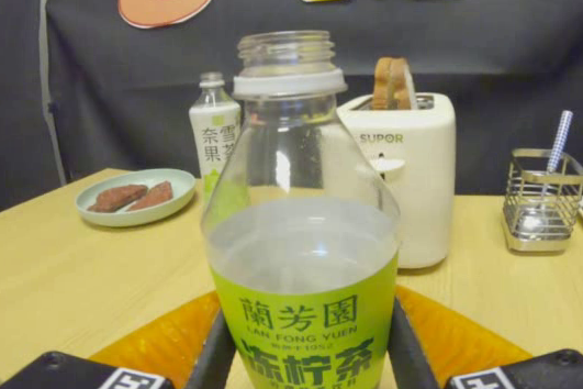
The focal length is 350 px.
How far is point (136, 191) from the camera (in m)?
0.555
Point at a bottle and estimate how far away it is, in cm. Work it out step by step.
Position in the image: (301, 213)
Endpoints: (204, 235), (399, 235)
Size in the image = 399 - 204 = 195 px
Real size: about 6.2 cm
Depth = focal length * real size / size in the image = 350 * 6.2 / 195 = 11.1 cm
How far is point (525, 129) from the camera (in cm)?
52.6
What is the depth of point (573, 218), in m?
0.310
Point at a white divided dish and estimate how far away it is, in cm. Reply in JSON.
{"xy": [145, 178], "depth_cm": 61.4}
